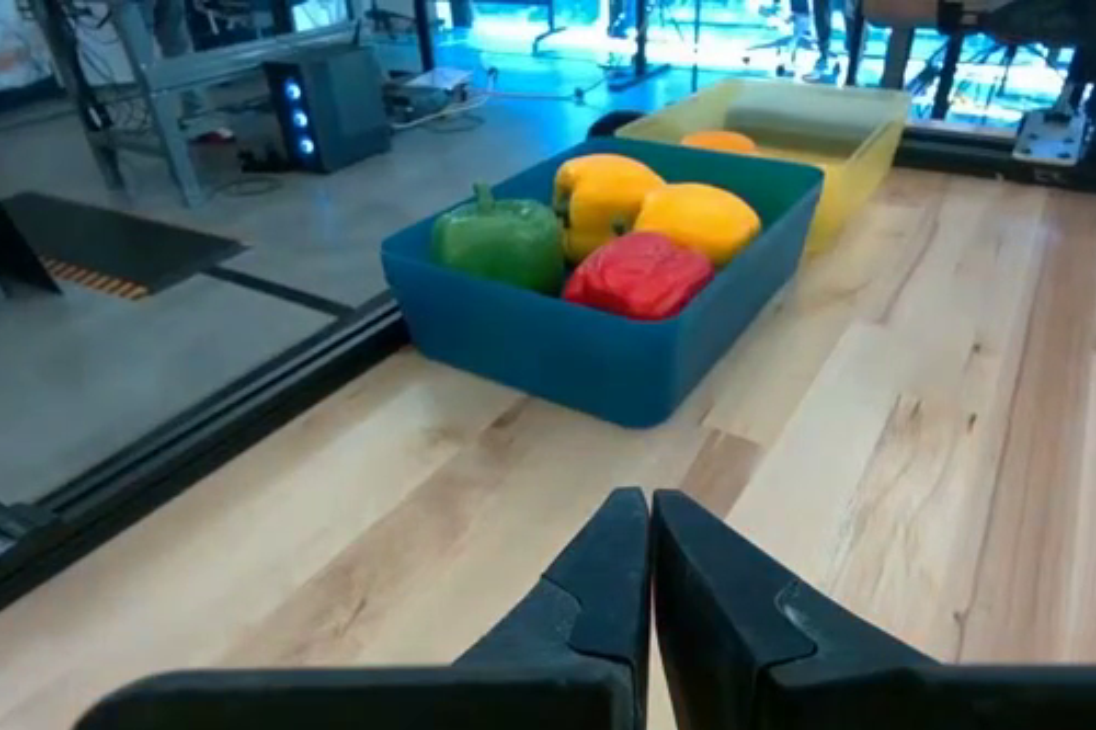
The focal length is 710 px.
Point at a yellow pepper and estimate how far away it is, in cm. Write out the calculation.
Location: (698, 215)
Opposite edges: (647, 193), (748, 242)
Span in pixels = sqrt((748 - 647)^2 + (242 - 193)^2) = 112 px
True span: about 6.8 cm
Distance from the camera = focal length * true span / span in pixels = 710 * 6.8 / 112 = 43.1 cm
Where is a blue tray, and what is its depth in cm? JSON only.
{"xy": [614, 365], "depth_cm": 34.1}
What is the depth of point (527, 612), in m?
0.068
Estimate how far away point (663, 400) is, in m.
0.354
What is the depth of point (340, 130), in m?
3.324
